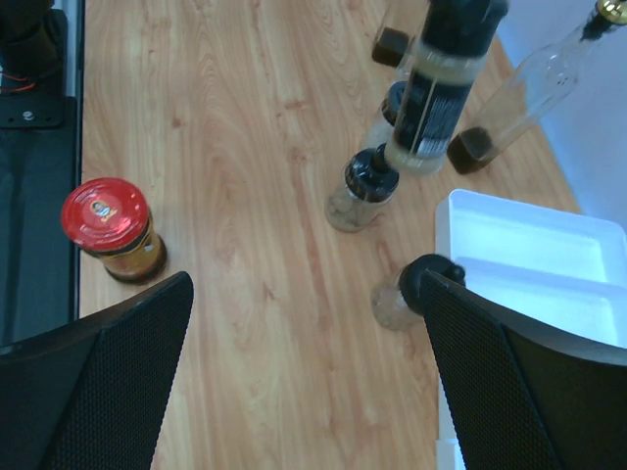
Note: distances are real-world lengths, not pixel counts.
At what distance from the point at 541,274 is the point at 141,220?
483 millimetres

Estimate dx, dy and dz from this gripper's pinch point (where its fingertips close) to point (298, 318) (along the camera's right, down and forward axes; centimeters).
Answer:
(-1.2, 7.9, 29.4)

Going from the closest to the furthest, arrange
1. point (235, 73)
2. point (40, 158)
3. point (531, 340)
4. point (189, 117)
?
point (531, 340), point (40, 158), point (189, 117), point (235, 73)

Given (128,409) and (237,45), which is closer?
(128,409)

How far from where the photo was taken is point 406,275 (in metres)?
0.381

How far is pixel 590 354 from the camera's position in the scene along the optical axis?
0.070m

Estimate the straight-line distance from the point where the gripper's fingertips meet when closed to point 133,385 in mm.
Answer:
70

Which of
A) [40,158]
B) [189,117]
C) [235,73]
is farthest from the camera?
[235,73]

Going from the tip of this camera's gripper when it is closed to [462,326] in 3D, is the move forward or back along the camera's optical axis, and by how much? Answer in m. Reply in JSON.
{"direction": "back", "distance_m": 0.038}

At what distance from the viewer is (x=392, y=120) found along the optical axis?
1.512ft

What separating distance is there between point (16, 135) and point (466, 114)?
64.2 centimetres

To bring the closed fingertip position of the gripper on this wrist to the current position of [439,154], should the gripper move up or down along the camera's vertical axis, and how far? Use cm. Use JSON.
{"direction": "up", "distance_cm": 7.0}

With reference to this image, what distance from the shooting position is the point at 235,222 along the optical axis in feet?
1.555

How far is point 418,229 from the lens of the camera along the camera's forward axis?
1.707 ft

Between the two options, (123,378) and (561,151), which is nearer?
(123,378)

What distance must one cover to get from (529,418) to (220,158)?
1.564ft

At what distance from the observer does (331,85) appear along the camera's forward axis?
588 mm

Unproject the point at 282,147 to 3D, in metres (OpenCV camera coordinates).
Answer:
(-0.037, -0.119, 0.528)

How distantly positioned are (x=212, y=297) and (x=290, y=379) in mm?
127

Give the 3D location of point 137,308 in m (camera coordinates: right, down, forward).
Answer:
(-0.048, 0.021, 0.105)

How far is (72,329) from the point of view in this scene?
0.300 ft

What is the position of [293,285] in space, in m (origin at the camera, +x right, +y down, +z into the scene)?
(-0.019, 0.063, 0.457)

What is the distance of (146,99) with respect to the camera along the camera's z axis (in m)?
0.517

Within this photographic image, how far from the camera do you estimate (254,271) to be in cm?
45.5

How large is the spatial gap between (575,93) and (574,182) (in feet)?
0.467

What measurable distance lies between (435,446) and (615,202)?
1.471 ft

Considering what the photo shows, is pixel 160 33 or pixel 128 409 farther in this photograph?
pixel 160 33
